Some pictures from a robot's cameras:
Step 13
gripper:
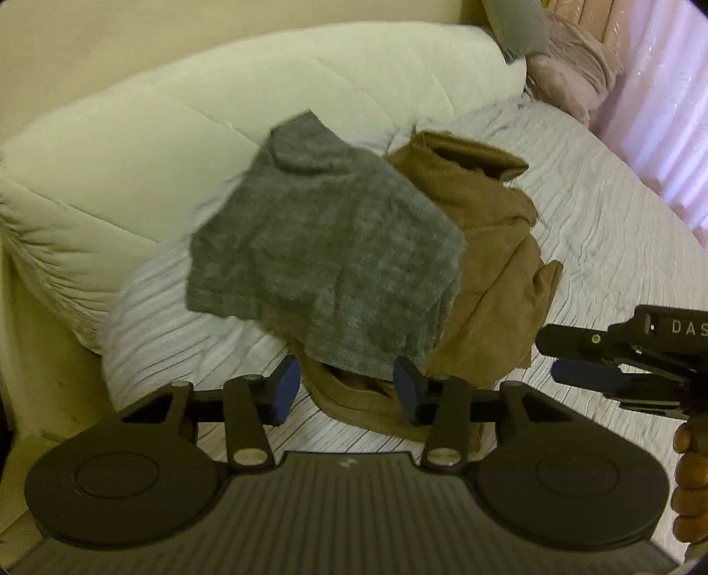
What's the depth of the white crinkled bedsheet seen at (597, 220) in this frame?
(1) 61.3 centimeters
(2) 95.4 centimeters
(1) 61.3 centimeters

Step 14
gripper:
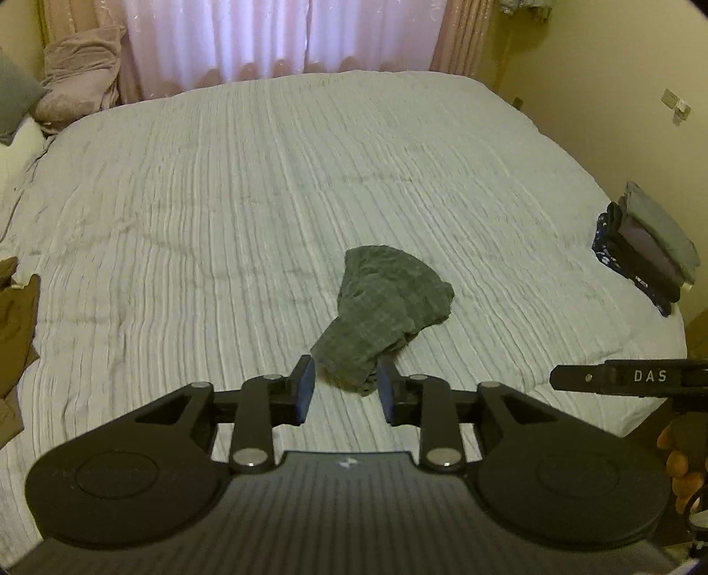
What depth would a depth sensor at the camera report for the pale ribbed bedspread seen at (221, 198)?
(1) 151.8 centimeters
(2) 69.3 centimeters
(2) 69.3 centimeters

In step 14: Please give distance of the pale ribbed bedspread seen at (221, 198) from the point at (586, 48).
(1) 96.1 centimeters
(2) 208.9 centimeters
(2) 208.9 centimeters

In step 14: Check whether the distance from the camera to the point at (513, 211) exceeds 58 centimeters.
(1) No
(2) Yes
(2) Yes

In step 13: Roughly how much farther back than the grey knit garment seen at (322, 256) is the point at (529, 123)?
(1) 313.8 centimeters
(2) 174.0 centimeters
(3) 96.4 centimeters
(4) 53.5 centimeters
(4) 53.5 centimeters

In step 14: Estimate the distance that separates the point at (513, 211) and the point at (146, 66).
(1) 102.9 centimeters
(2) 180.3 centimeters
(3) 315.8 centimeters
(2) 180.3 centimeters

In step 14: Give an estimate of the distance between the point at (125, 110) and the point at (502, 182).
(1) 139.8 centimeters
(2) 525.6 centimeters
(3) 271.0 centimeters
(1) 139.8 centimeters

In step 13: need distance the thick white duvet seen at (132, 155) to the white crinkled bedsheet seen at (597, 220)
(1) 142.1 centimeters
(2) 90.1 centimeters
(2) 90.1 centimeters

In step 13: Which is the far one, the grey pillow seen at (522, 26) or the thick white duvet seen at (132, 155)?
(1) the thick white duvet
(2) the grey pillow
(2) the grey pillow

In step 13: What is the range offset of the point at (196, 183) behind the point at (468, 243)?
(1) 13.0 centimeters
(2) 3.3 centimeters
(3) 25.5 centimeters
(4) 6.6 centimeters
(4) 6.6 centimeters

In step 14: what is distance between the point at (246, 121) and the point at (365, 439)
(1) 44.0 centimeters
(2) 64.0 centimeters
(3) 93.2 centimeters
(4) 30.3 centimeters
(3) 93.2 centimeters

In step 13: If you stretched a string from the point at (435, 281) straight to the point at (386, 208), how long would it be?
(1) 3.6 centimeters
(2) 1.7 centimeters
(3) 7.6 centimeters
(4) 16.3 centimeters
(3) 7.6 centimeters

